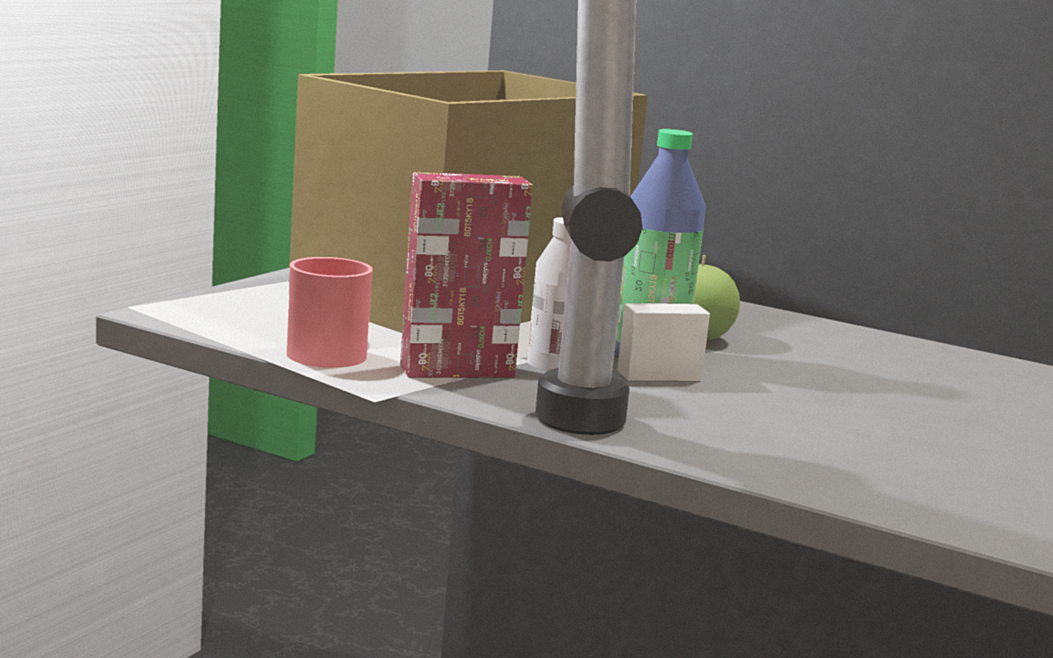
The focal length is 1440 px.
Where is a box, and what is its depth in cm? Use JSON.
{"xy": [663, 342], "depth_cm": 126.1}
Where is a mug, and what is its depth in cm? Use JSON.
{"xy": [328, 312], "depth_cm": 121.0}
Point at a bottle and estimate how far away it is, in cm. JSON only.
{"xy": [665, 231], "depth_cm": 128.0}
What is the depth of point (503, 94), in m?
1.605
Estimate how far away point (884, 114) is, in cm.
161.9
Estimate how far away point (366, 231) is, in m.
1.356
